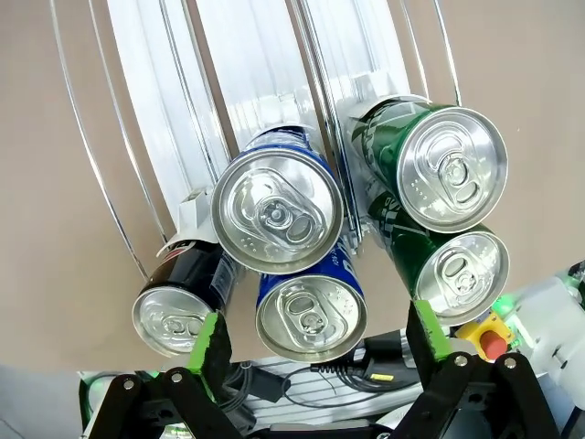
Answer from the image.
From the image, the width of the blue can at x=312, y=311 is estimated at 5.2 cm.
Judging by eye, the red button is 41.6 cm from the camera.
From the viewpoint of this photo, the blue can at x=312, y=311 is 14.7 cm away.
